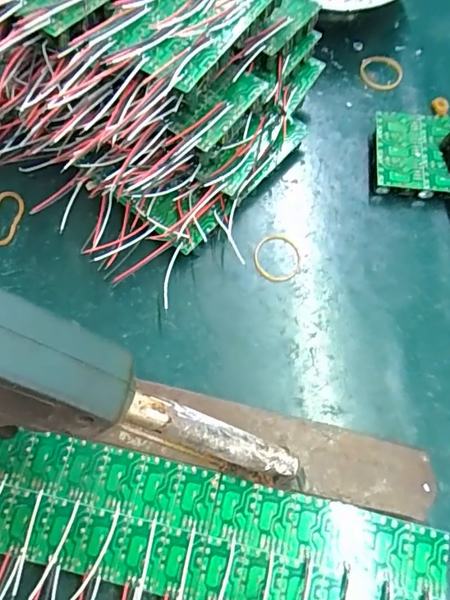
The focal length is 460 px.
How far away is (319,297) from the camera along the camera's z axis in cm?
27.2

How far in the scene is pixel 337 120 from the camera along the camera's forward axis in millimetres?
310

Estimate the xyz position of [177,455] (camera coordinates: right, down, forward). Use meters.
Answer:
(-0.024, 0.078, 0.229)

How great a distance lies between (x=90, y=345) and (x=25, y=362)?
0.020 meters

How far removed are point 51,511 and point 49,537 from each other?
0.037ft

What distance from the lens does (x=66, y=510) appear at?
219mm

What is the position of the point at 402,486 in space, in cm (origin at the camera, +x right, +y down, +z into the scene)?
(8.7, 9.1, 22.5)

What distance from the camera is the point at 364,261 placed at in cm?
28.0

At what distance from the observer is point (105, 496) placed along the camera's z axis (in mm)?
222

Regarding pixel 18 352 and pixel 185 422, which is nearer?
pixel 18 352

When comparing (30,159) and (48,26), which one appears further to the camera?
(30,159)

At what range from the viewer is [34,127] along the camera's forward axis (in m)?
0.266

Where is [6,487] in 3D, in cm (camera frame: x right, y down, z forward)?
(-10.5, 9.0, 22.2)

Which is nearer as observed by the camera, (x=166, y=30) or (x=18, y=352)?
(x=18, y=352)

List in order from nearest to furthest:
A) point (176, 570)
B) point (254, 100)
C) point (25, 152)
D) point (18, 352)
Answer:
point (18, 352), point (176, 570), point (254, 100), point (25, 152)

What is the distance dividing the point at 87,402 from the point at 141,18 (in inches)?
7.09

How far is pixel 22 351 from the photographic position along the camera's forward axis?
5.12 inches

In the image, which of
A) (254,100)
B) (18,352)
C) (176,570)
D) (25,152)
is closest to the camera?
(18,352)

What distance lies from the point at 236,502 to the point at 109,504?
0.201 feet

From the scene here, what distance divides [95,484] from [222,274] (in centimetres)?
13.3

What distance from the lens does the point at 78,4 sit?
22.0 centimetres

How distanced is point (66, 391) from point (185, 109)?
0.162 meters

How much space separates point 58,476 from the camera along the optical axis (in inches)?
8.85
